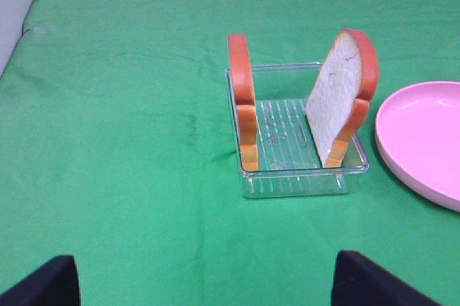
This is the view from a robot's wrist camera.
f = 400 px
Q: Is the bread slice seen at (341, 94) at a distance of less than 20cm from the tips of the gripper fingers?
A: no
